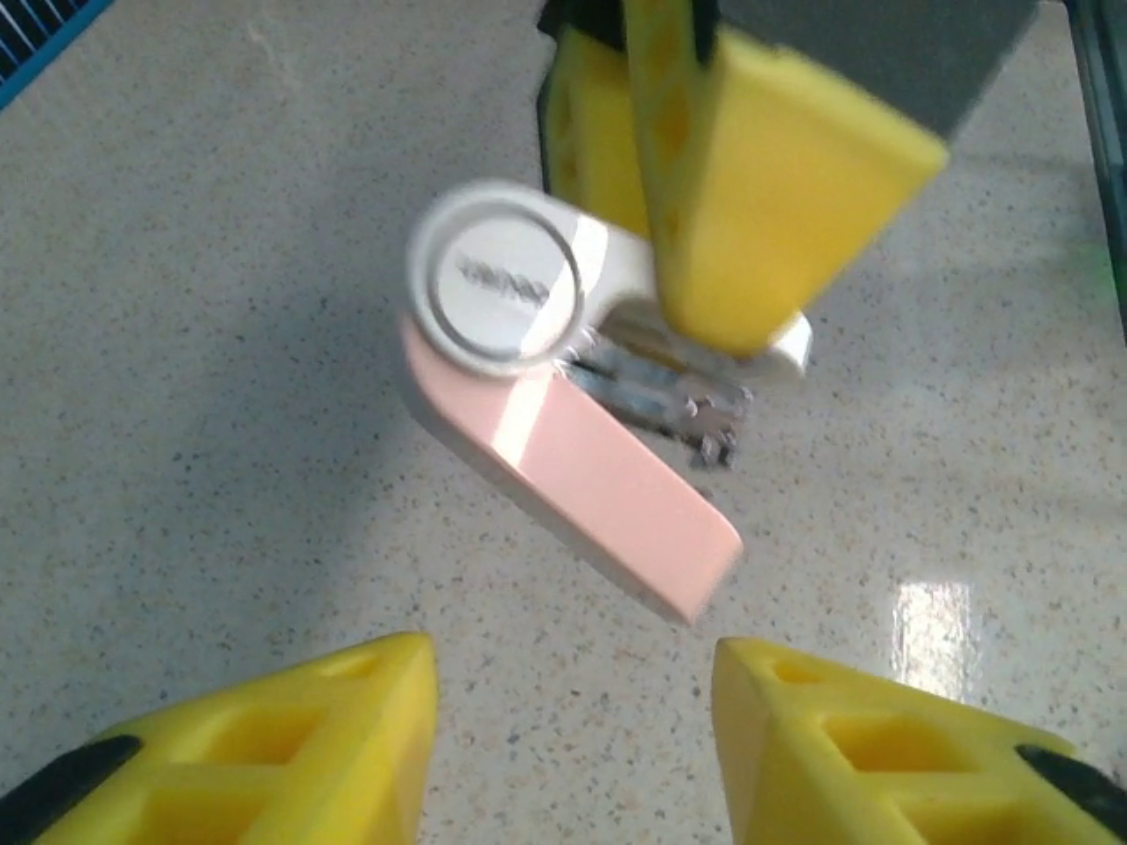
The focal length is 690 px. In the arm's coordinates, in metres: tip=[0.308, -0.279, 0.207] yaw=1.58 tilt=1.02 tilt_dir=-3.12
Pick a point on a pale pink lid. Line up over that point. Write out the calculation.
Pale pink lid: pixel (581, 465)
Spot straight below the gripper: (580, 777)
Gap right in the picture ≈ 0.001 m
Gap up in the picture ≈ 0.025 m
Picture right, in the arm's axes = (cos(yaw), sin(yaw)) = (cos(1.58), sin(1.58)) = (-0.009, 1.000)
Picture up, in the arm's axes = (-sin(yaw), cos(yaw)) = (-1.000, -0.009)
Move = gap right × picture right + gap up × picture up = 0.001 × (-0.009, 1.000) + 0.025 × (-1.000, -0.009) = (-0.025, 0.001) m
New position = tip + move = (0.308, -0.279) + (-0.025, 0.001) = (0.283, -0.278) m
Length of the move = √((-0.025)² + 0.001²) = 0.025 m
Already lined up (within 0.02 m)? 0.025 ≥ 0.02, so no
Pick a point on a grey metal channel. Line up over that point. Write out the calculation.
Grey metal channel: pixel (668, 386)
Spot straight below the gripper: (580, 777)
Gap right in the picture ≈ 0.014 m
Gap up in the picture ≈ 0.039 m
Picture right, in the arm's axes = (cos(yaw), sin(yaw)) = (cos(1.58), sin(1.58)) = (-0.009, 1.000)
Picture up, in the arm's axes = (-sin(yaw), cos(yaw)) = (-1.000, -0.009)
Move = gap right × picture right + gap up × picture up = 0.014 × (-0.009, 1.000) + 0.039 × (-1.000, -0.009) = (-0.039, 0.014) m
New position = tip + move = (0.308, -0.279) + (-0.039, 0.014) = (0.269, -0.265) m
Length of the move = √((-0.039)² + 0.014²) = 0.041 m
Already lined up (within 0.02 m)? 0.041 ≥ 0.02, so no
